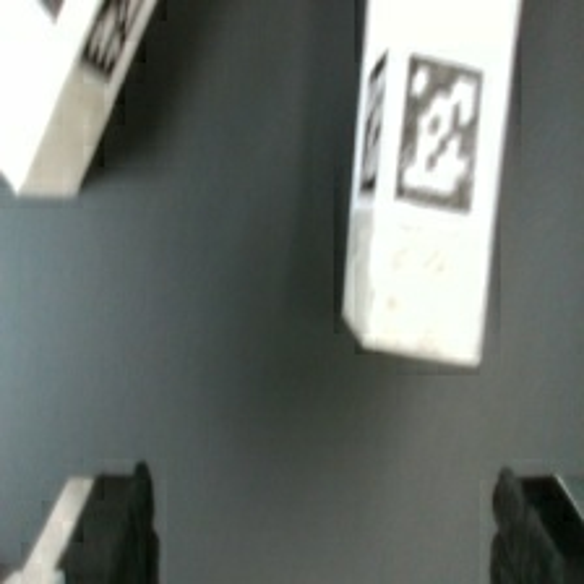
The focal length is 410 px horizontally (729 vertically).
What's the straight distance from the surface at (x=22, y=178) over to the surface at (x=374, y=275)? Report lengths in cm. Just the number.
8.2
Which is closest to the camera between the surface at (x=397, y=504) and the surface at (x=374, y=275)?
surface at (x=374, y=275)
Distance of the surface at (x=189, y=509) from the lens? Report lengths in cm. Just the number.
13.2
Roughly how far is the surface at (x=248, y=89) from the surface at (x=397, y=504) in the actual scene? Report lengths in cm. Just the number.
8.9
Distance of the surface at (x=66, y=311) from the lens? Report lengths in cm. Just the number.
12.4
